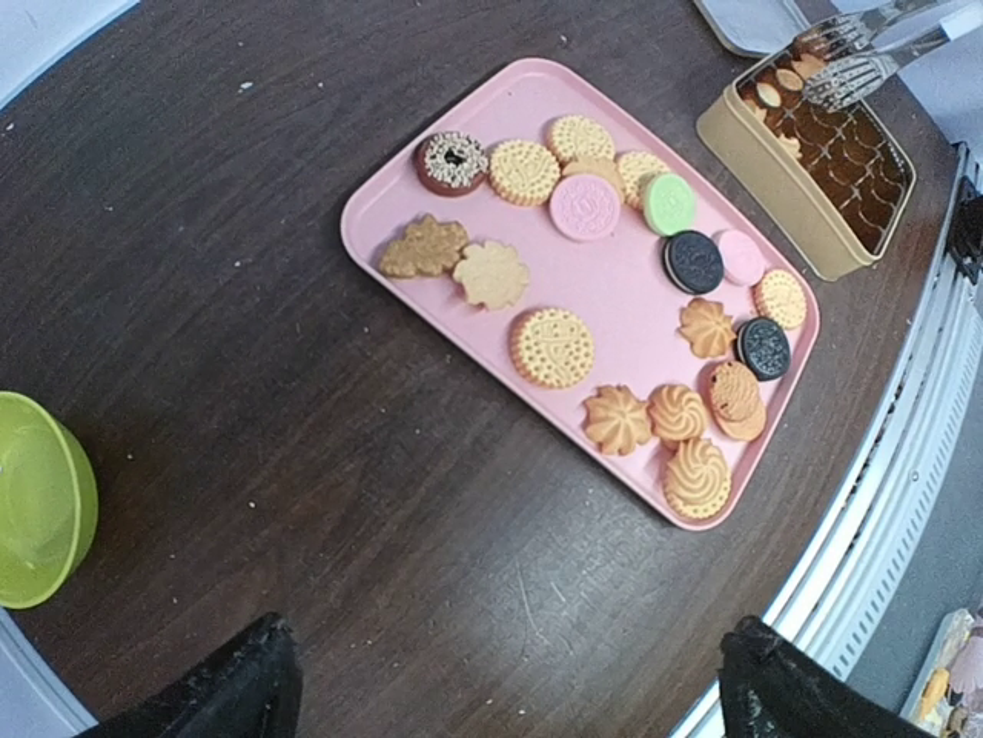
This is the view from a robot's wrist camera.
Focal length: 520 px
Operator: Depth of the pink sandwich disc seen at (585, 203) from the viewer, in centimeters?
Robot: The pink sandwich disc seen at (585, 203) sits about 31.3cm away.
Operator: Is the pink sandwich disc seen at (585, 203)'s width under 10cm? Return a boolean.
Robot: True
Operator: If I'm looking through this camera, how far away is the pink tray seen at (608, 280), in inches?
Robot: Roughly 12.8in.
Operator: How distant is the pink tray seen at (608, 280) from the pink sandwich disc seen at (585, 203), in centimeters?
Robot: Somewhere around 5.2cm.
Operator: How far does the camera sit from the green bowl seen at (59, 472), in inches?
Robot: That's 8.8in.
